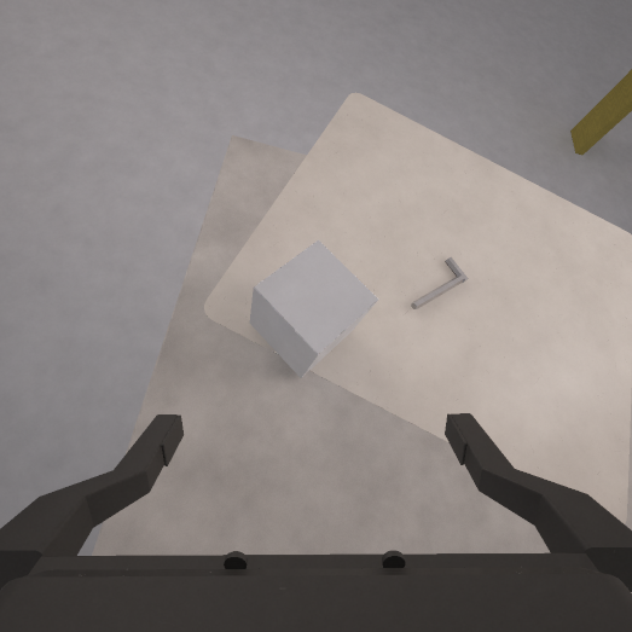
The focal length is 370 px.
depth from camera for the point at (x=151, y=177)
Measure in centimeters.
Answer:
117.4
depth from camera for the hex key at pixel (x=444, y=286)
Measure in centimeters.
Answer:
43.9
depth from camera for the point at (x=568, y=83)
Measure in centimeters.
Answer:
192.3
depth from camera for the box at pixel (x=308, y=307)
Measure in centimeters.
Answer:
30.8
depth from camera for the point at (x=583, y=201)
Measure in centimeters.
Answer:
157.2
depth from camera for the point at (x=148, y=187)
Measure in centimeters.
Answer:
115.5
